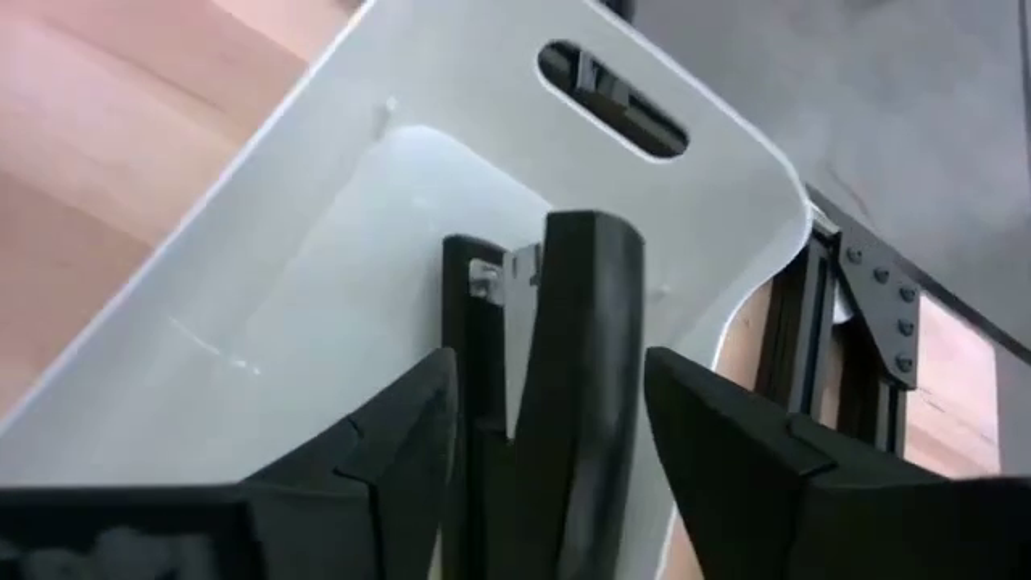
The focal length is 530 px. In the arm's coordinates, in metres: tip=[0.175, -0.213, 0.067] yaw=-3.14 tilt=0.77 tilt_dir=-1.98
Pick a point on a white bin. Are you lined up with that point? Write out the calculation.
White bin: pixel (322, 323)
Spot straight below the gripper: (473, 409)
Gap right in the image ≈ -0.047 m
Gap up in the image ≈ 0.025 m
Image right, in the arm's axes = (cos(yaw), sin(yaw)) = (cos(-3.14), sin(-3.14)) = (-1.000, -0.002)
Image up, in the arm's axes = (-sin(yaw), cos(yaw)) = (0.002, -1.000)
Move = gap right × image right + gap up × image up = -0.047 × (-1.000, -0.002) + 0.025 × (0.002, -1.000) = (0.047, -0.025) m
Target = tip + move = (0.175, -0.213) + (0.047, -0.025) = (0.222, -0.238) m
Distance to move = √(0.047² + (-0.025)²) = 0.053 m
Lined up (within 0.02 m)? 0.053 ≥ 0.02, so no
